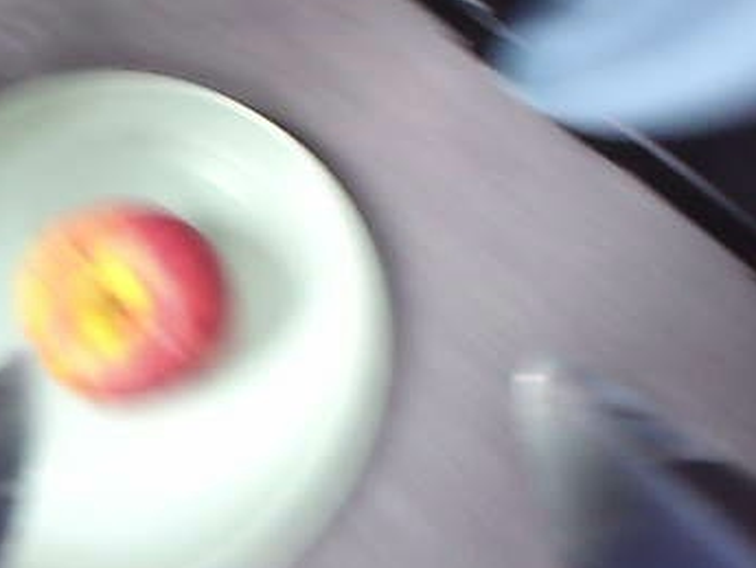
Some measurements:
If the gripper's shell got scuffed by the apple, which side, left or right in the camera's view, would the scuff least likely be on? Right
If the apple switched sides relative to the gripper, would it end up on the camera's right? Yes
To centre the plate near 165,505 in a zoomed-in view, which direction should the image itself be dragged, left or right? Right
